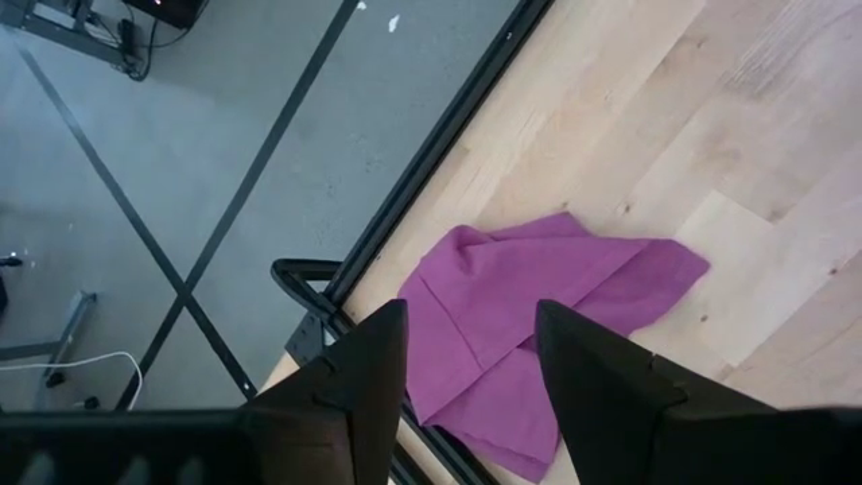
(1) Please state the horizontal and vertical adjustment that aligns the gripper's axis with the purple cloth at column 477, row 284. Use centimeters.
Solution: Right 2.6 cm, then down 10.3 cm.
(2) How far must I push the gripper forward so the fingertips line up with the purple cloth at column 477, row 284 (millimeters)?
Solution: 245 mm.
